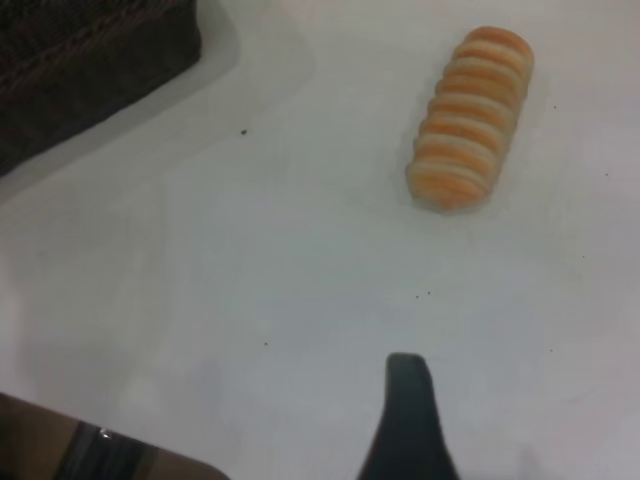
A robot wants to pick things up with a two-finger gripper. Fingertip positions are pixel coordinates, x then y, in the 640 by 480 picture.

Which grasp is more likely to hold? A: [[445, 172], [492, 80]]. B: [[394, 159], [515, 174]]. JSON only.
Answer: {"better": "B", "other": "too_narrow"}

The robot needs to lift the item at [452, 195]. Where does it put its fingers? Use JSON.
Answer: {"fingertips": [[414, 110], [527, 140]]}

